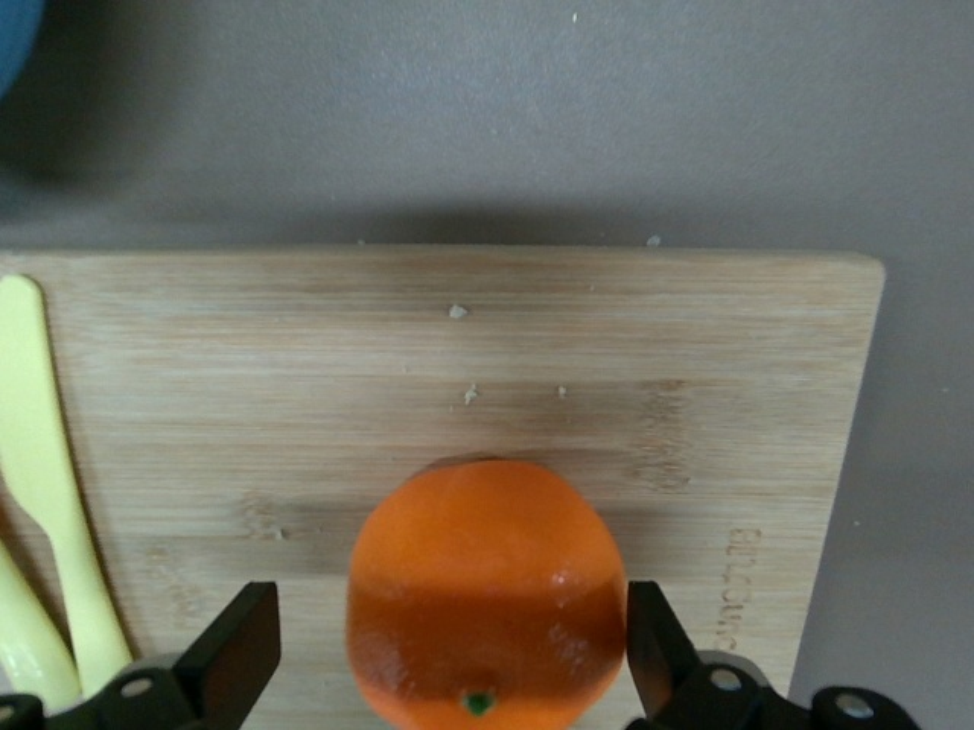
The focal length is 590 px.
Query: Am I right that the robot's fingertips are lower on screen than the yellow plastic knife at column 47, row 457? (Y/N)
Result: Y
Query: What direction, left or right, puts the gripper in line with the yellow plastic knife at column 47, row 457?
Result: left
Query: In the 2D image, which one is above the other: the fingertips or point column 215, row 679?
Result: the fingertips
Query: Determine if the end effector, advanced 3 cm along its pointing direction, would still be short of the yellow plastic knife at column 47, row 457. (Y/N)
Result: N
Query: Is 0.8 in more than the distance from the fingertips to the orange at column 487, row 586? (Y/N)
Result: N
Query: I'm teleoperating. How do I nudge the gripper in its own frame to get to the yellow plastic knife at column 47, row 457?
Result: 12.3 cm left, 3.6 cm up, 1.4 cm forward
